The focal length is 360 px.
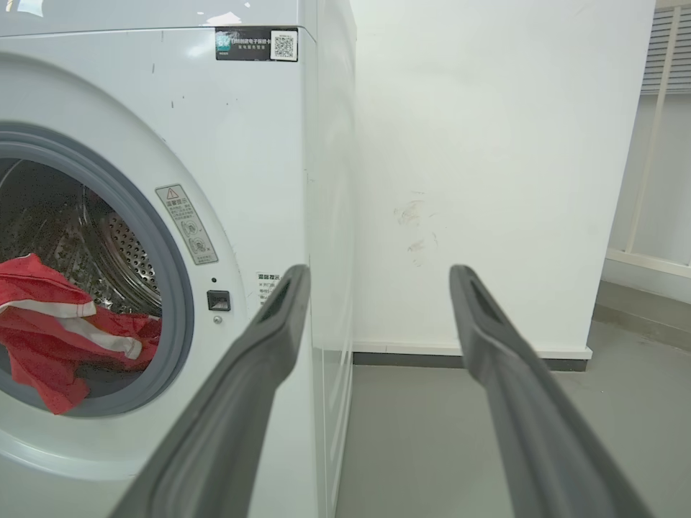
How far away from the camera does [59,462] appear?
1.573 feet

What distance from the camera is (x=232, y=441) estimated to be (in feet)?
0.22

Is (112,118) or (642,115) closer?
(112,118)

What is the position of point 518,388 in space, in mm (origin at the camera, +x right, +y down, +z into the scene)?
(35, 27, 70)

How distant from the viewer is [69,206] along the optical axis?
0.76 m

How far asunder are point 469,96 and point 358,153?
30.3cm

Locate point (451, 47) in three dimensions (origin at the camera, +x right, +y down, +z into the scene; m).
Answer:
(0.248, -0.499, 0.804)

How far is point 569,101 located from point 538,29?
183 millimetres

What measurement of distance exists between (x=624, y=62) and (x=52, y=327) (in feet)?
3.81

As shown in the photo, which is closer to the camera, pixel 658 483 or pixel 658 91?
pixel 658 483

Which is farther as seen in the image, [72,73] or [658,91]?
[658,91]

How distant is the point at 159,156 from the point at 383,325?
81.4cm

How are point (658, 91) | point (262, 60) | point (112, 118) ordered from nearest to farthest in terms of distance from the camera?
1. point (262, 60)
2. point (112, 118)
3. point (658, 91)

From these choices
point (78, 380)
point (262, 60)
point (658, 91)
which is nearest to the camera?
point (262, 60)

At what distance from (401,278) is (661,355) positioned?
36.03 inches

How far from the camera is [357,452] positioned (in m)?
0.78

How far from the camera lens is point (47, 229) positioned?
70.6 centimetres

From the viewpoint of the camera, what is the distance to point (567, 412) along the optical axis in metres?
0.06

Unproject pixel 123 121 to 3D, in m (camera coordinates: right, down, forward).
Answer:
(-0.200, -0.124, 0.331)

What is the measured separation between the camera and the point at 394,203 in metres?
0.94

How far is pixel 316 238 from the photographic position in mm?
360

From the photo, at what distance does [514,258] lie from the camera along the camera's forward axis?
3.071ft

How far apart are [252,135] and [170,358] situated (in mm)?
268
